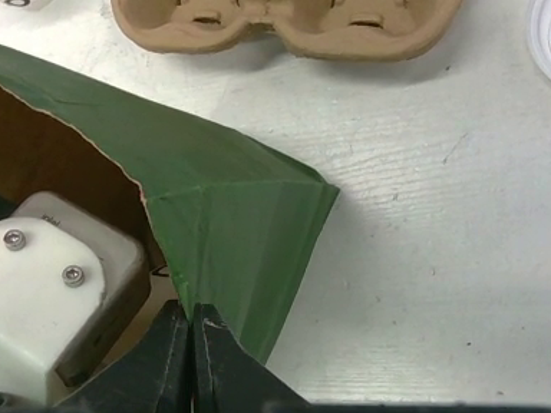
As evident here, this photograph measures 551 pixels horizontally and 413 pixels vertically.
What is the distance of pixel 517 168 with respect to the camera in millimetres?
354

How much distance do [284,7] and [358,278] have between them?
17.4 cm

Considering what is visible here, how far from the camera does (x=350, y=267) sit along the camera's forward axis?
375mm

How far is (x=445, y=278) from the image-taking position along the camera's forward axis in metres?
0.360

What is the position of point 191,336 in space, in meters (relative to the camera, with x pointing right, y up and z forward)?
(-0.019, -0.029, 0.123)

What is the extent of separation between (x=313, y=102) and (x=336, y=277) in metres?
0.117

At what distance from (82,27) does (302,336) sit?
0.956ft

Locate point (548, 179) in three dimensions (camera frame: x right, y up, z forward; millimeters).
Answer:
(156, 15, 349)

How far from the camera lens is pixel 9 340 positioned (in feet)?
0.422

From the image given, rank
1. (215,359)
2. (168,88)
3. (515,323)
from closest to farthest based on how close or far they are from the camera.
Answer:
(215,359)
(515,323)
(168,88)

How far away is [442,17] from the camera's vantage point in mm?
316

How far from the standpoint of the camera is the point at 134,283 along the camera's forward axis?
0.153m

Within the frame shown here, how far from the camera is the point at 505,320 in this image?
0.350 m

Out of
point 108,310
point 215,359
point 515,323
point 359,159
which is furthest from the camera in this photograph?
point 359,159

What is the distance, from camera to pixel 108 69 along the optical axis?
431 millimetres

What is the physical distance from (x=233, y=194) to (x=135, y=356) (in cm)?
7.6

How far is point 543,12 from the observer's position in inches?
13.77

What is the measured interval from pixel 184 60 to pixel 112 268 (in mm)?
295

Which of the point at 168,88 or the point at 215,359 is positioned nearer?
the point at 215,359

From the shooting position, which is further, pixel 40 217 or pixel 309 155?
pixel 309 155

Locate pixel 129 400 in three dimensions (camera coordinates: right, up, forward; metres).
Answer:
(-0.021, -0.028, 0.078)

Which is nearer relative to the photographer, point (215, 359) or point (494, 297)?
point (215, 359)

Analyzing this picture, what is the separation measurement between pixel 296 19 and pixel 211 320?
262mm
